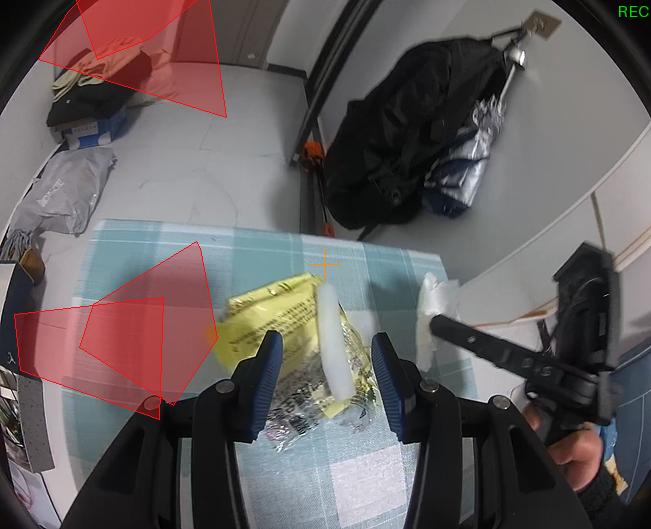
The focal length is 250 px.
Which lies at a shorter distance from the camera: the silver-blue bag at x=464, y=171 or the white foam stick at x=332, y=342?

the white foam stick

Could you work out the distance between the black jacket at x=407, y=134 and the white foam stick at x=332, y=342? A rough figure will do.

316mm

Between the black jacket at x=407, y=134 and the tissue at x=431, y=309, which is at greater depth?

the black jacket

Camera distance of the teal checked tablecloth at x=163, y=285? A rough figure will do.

183mm

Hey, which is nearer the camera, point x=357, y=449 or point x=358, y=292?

point x=357, y=449

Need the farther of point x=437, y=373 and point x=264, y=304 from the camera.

point x=437, y=373

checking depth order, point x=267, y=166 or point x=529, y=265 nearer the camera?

point x=529, y=265

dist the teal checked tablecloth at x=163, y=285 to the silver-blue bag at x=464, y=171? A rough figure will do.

392mm

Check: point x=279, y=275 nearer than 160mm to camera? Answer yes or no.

no

